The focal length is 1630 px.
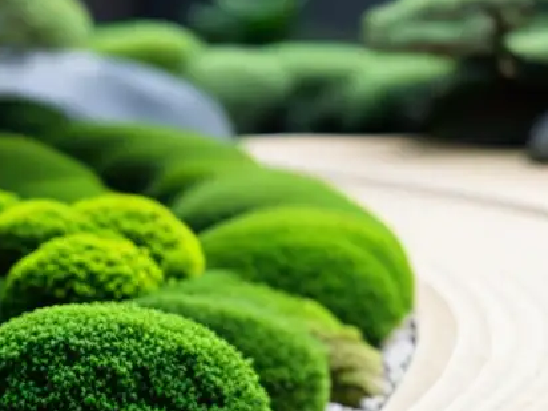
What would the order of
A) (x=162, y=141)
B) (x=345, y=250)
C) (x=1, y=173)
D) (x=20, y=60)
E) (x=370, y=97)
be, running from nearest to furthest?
(x=345, y=250)
(x=1, y=173)
(x=162, y=141)
(x=20, y=60)
(x=370, y=97)

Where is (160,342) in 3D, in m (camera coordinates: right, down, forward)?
(-0.31, 0.37, 4.43)

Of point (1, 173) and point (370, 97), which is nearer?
point (1, 173)

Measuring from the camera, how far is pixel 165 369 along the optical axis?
439 cm

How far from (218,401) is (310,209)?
110 inches

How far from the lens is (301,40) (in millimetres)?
16664

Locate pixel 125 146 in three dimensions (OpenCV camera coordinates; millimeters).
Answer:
(-848, -334, 9303)

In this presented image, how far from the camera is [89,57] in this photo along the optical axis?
1295 cm

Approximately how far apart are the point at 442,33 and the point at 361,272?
22.2 ft

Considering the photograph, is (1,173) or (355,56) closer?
(1,173)

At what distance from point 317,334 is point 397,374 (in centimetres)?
48

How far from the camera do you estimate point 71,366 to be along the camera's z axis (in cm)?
437

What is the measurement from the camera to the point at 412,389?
19.3ft

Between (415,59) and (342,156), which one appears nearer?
(342,156)

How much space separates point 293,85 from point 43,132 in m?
5.25

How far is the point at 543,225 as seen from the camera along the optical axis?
927 centimetres

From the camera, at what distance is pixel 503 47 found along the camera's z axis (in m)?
13.1

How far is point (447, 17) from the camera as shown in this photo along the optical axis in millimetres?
13137

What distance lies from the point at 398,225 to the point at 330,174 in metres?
2.25

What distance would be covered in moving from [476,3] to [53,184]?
6061 millimetres

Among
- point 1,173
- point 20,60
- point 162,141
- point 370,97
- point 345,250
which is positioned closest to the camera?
point 345,250

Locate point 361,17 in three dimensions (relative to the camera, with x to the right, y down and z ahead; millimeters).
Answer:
(879, -1892, 16542)

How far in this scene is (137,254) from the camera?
5547mm
